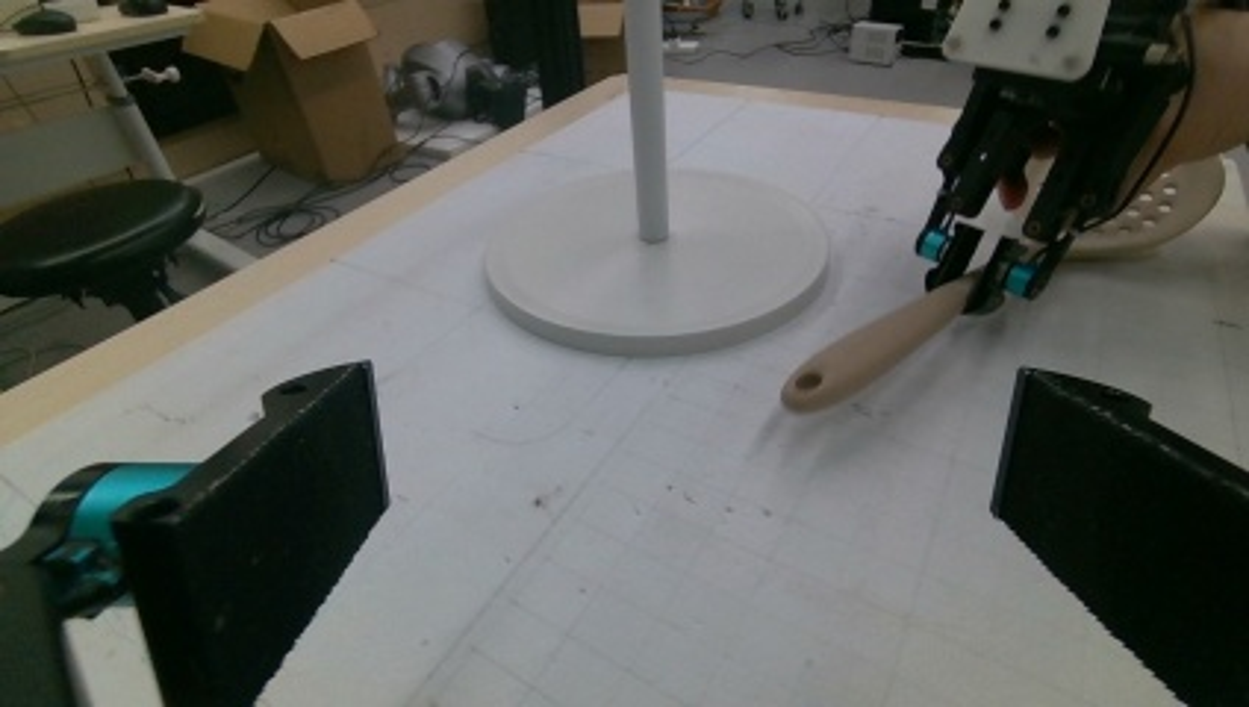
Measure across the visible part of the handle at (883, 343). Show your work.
True span ≈ 2.1 cm
Edges: (871, 323), (895, 363)
Span in the image = √((895 - 871)² + (363 - 323)²) = 47 px
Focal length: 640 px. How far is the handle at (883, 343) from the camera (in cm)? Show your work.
Distance from the camera = focal length · true span / span in the image = 640 · 2.1 / 47 = 28.6 cm
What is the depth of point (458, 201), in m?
0.484
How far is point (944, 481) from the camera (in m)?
0.253
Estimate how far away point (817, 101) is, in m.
0.616
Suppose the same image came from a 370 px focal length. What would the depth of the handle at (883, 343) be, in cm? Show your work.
Distance from the camera = focal length · true span / span in the image = 370 · 2.1 / 47 = 16.5 cm
